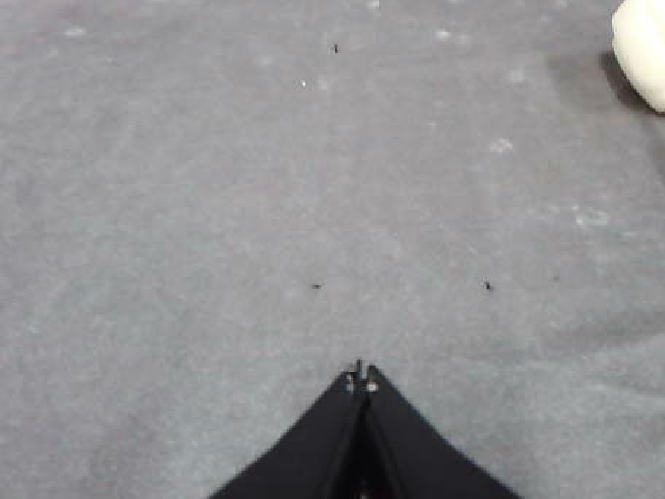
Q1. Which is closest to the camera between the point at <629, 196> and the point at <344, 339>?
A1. The point at <344, 339>

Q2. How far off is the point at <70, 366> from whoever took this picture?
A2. 262 millimeters

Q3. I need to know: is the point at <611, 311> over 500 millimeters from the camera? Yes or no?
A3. No

